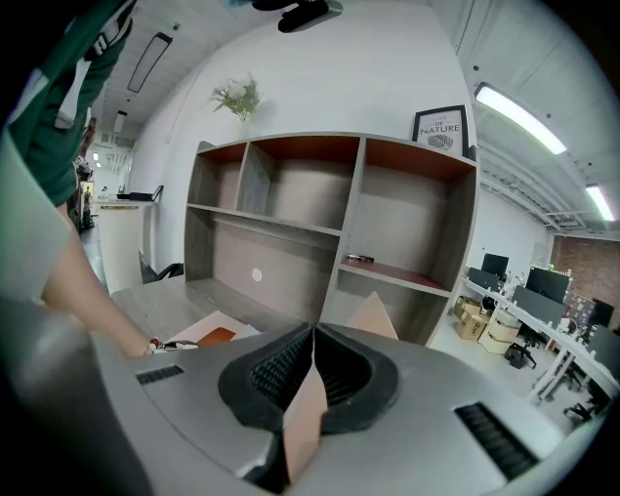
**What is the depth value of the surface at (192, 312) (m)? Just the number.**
0.402

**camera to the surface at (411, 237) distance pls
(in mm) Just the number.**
360

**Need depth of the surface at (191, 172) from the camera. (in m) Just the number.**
0.475

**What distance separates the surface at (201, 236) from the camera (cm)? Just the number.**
59.7

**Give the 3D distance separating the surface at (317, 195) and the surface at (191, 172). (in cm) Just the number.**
53.2

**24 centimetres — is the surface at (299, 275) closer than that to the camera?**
nope

